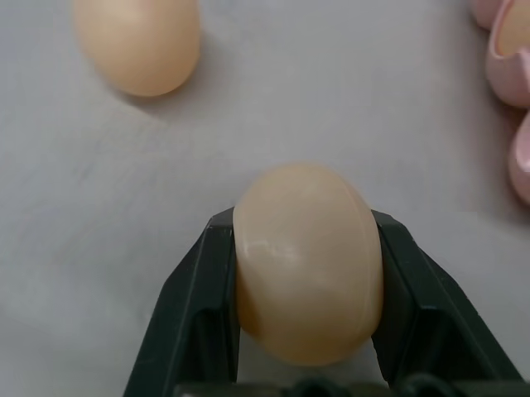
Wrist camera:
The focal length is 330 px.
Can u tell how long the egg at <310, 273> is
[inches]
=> 1.9 inches.
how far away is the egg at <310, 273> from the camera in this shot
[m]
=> 0.067 metres.
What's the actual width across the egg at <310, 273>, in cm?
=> 3.1 centimetres.
